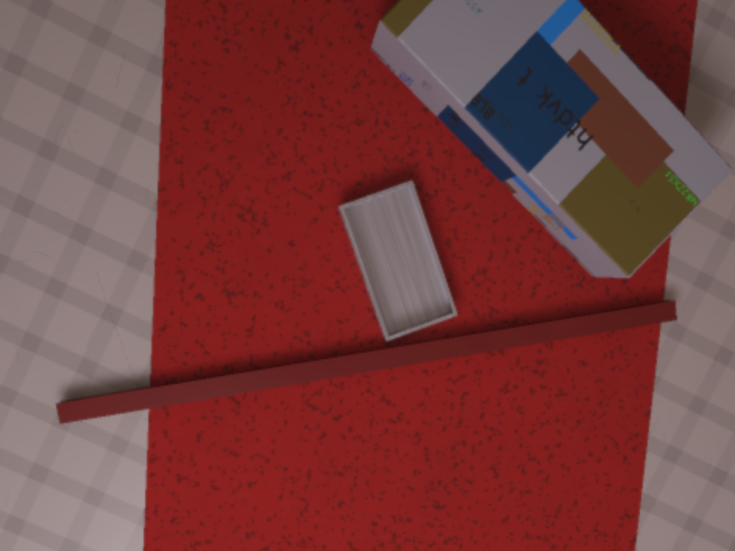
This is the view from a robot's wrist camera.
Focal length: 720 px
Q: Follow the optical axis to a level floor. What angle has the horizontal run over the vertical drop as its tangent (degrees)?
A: roughly 5 degrees
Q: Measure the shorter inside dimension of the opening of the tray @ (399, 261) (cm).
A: roughly 3 centimetres
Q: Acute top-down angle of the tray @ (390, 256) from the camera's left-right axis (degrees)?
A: roughly 70 degrees
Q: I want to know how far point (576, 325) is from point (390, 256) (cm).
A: roughly 9 centimetres
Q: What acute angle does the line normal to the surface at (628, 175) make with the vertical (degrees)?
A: roughly 0 degrees
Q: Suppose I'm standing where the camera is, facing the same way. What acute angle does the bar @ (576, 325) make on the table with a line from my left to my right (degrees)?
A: roughly 9 degrees
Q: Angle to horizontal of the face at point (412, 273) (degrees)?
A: roughly 0 degrees
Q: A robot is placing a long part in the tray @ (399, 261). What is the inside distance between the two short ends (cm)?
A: roughly 6 centimetres
